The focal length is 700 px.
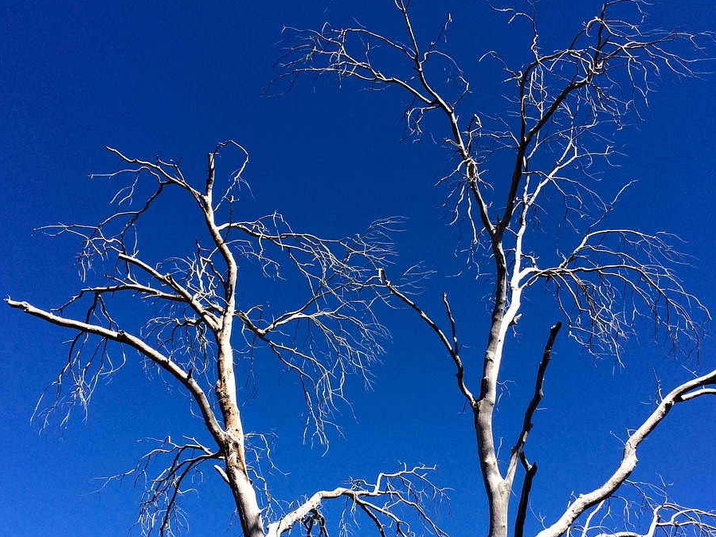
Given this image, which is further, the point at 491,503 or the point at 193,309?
the point at 193,309

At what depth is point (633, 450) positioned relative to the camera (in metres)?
3.85

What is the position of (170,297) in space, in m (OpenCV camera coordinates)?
(-1.27, 0.20, 4.80)

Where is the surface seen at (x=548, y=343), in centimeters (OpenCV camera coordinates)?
(90, 36, 328)

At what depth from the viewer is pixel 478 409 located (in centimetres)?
415

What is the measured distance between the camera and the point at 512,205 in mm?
4396

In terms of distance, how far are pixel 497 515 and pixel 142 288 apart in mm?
2700

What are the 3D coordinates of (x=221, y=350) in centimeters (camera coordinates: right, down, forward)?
(-88, 54, 456)

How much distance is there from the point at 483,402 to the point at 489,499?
567 millimetres

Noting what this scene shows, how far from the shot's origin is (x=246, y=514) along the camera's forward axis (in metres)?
3.99

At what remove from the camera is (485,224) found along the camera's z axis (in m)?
4.56

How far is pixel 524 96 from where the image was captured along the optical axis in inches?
173

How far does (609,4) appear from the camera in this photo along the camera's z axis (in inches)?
161

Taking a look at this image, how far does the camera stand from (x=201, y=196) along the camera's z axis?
496 centimetres

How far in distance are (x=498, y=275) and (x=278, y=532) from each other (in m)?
2.07

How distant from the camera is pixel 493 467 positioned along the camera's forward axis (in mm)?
3954

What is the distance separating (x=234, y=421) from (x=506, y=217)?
84.0 inches

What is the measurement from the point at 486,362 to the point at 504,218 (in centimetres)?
92

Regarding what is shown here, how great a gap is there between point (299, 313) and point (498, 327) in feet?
5.29
